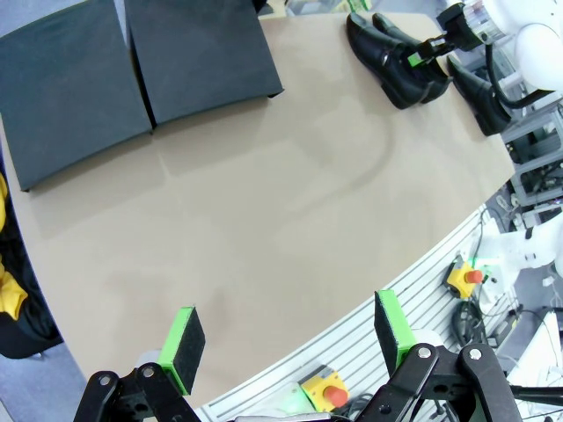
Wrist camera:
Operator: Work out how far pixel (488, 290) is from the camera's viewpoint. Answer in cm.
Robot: Pixel (488, 290) sits about 81.0 centimeters away.
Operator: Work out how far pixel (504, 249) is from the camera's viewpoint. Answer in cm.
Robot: 75.1 centimeters.
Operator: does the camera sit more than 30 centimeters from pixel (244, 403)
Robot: yes
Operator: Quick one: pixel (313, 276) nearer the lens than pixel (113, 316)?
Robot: no
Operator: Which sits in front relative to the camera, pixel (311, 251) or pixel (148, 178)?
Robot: Pixel (148, 178) is nearer.
